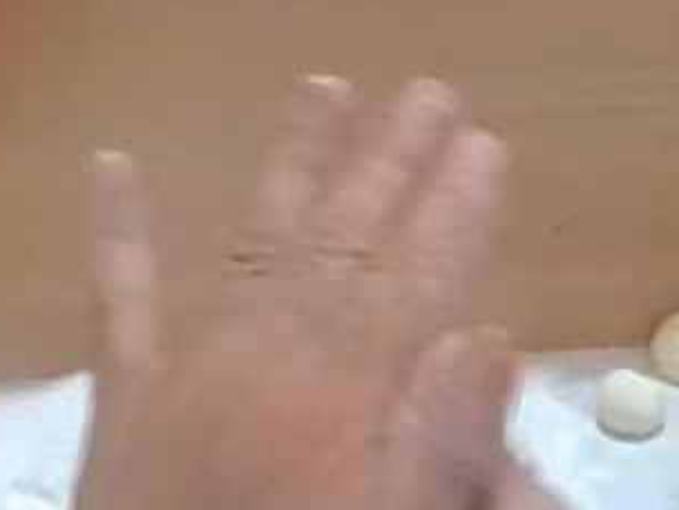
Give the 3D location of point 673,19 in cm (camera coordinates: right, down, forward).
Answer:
(12.9, -9.1, 56.7)

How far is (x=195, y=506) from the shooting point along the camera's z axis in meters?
0.301

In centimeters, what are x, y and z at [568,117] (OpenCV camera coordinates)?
(9.2, -5.5, 59.0)

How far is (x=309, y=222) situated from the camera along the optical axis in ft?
1.115

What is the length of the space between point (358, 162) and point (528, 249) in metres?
0.282

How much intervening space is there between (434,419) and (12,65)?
32.5 centimetres

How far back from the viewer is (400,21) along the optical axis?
0.560m

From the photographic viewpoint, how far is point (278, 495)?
0.298 metres

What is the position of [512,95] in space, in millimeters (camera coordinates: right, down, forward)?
(68, -63, 583)

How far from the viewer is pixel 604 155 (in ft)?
1.969

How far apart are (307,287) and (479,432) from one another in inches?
2.04

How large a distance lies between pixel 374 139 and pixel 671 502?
266mm

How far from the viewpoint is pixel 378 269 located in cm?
32.6

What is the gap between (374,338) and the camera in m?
0.314

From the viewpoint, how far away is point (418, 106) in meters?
0.352

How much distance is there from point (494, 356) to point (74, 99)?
1.043 ft

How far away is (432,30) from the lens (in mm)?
563
